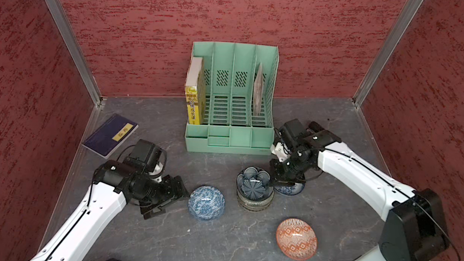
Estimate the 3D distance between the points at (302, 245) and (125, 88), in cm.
94.6
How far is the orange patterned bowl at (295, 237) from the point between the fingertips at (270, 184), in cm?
18.2
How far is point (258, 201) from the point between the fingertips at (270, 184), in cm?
6.6
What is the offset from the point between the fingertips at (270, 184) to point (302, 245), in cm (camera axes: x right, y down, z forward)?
9.6, 18.0, -1.7
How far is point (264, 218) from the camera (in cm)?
89.3
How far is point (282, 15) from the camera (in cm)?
96.1
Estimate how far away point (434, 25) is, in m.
0.85
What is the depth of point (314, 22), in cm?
98.7
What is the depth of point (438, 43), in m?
0.83
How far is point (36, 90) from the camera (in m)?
0.85
